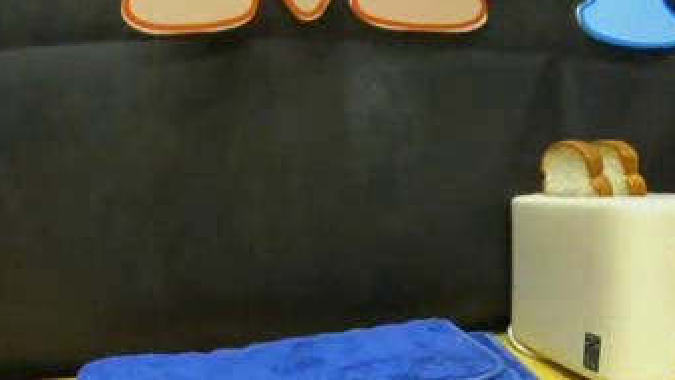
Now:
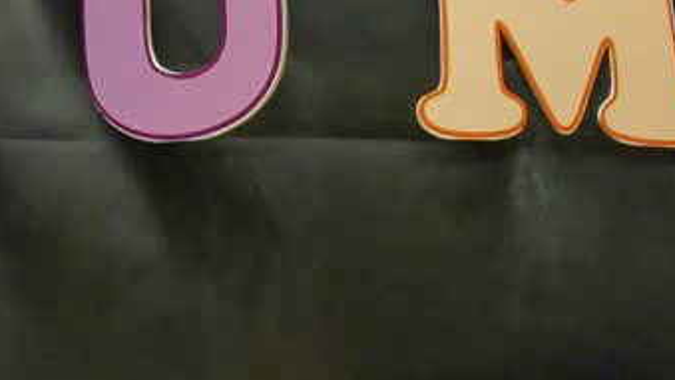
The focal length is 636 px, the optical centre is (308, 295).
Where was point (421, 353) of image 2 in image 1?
[150, 279]
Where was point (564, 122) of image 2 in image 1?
[306, 7]
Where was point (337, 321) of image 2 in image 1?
[55, 250]
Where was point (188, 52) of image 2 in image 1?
out of view
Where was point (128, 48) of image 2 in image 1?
out of view
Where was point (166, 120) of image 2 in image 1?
out of view
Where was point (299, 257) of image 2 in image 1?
[8, 183]
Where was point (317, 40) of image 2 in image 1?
out of view
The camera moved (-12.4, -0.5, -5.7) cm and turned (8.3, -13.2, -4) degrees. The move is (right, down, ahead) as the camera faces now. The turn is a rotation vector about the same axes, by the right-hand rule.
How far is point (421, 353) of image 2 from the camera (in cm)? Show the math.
In image 1: (150, 279)
Lens distortion: too large to triangulate
Depth by eye ~ 62.2 cm
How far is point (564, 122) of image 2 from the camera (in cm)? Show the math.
In image 1: (306, 7)
Lens distortion: too large to triangulate
Depth by eye ~ 58.7 cm
